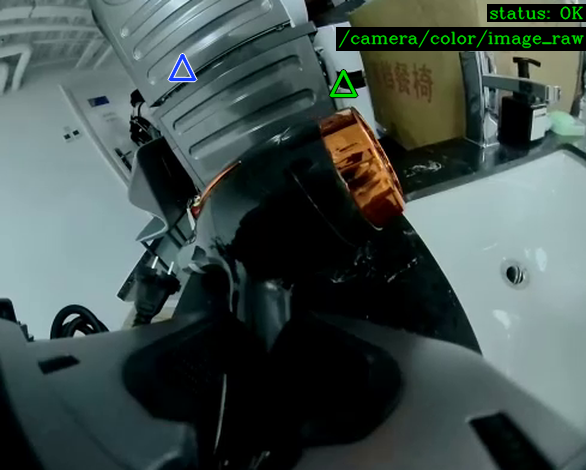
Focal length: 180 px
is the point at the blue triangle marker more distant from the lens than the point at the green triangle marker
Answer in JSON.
{"value": false}
